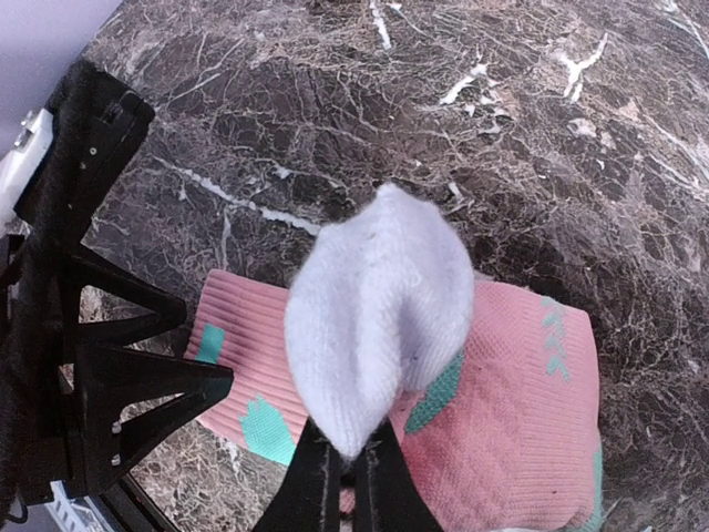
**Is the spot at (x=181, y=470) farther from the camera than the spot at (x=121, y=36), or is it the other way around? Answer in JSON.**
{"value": "spot at (x=121, y=36)"}

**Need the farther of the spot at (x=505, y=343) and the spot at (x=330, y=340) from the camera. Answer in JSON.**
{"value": "spot at (x=505, y=343)"}

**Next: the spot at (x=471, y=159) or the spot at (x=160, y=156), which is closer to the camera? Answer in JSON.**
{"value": "spot at (x=471, y=159)"}

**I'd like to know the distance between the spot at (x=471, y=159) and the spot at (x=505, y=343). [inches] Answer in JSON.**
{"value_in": 3.8}

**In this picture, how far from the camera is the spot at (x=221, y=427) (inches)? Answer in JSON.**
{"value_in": 7.0}

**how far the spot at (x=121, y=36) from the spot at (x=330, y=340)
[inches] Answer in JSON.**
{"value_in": 16.2}

